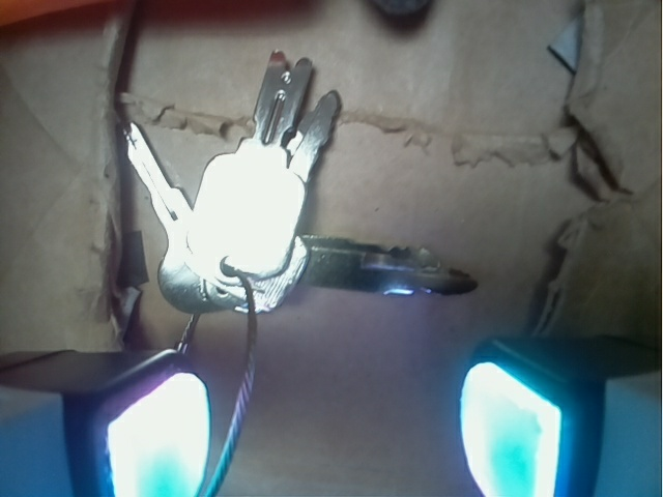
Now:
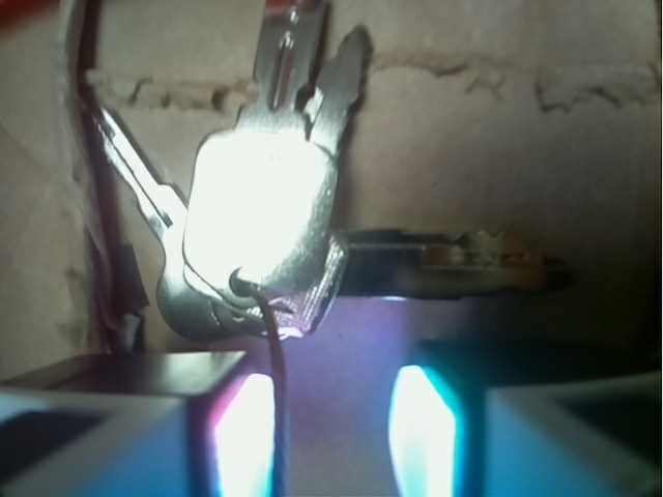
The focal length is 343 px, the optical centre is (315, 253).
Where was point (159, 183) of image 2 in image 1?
[170, 186]
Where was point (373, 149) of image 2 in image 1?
[335, 179]
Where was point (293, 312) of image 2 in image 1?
[264, 292]
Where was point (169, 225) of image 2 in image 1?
[175, 219]
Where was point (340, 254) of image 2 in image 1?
[303, 253]
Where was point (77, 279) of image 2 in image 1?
[97, 253]
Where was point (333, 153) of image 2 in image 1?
[305, 179]
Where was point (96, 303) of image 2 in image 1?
[108, 275]
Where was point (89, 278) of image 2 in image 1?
[106, 253]
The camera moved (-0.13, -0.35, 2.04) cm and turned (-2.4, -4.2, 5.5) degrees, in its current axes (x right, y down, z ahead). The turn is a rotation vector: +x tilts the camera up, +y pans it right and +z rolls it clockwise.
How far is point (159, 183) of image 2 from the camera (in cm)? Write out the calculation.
In image 1: (170, 186)
Lens distortion: small
Corrected for the turn = (170, 186) rotated by (2.4, 4.2, -5.5) degrees = (191, 186)
Disparity in x = 191 - 159 = 32 px
Pixels from centre = 191 - 315 = -124 px
Depth = (focal length * move right - pixels from centre * move ahead) / disparity = (343 * (-0.13) - (-124) * 2.04) / 32 = (-44.59 - (-252.96)) / 32 = 208.37 / 32 = 6.5 cm
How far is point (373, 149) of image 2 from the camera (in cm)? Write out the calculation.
In image 1: (335, 179)
Lens distortion: small
Corrected for the turn = (335, 179) rotated by (2.4, 4.2, -5.5) degrees = (353, 160)
Disparity in x = 353 - 373 = -20 px
Pixels from centre = 353 - 315 = 38 px
Depth = (focal length * move right - pixels from centre * move ahead) / disparity = (343 * (-0.13) - 38 * 2.04) / (-20) = (-44.59 - 77.52) / (-20) = -122.11 / (-20) = 6.1 cm
